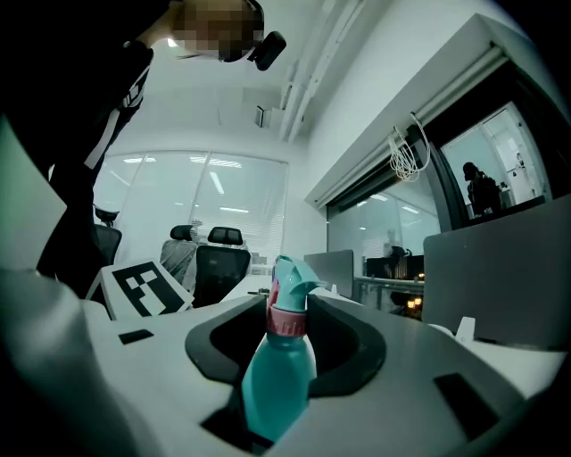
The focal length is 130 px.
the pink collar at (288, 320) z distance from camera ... 3.4 in
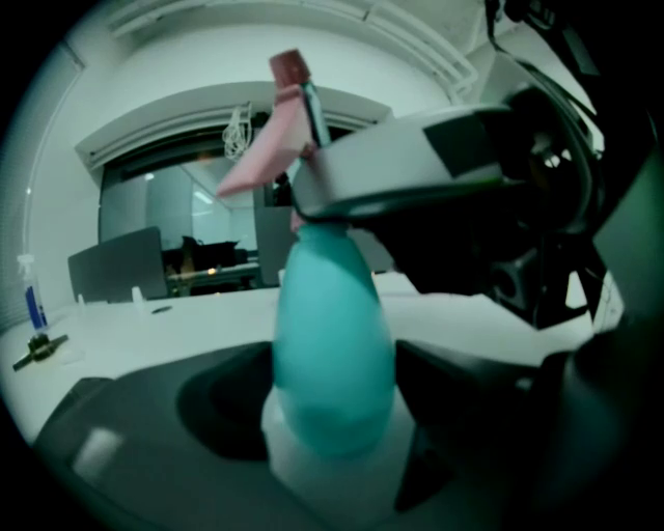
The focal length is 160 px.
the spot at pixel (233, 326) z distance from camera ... 9.4 in
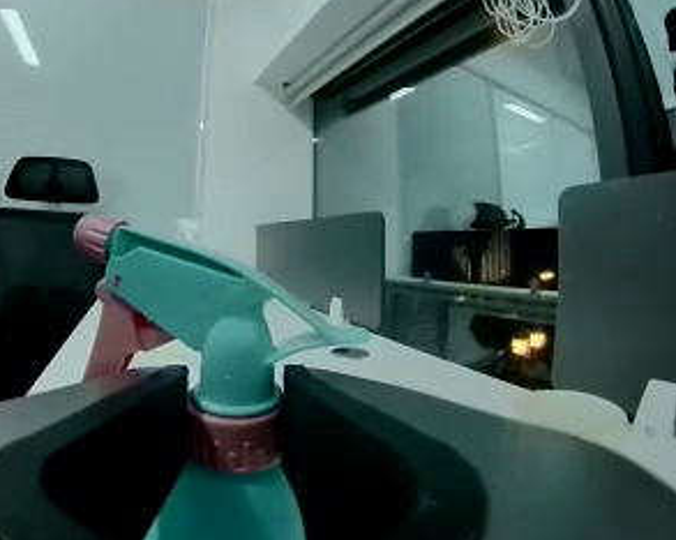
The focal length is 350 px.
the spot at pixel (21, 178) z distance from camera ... 33.8 in
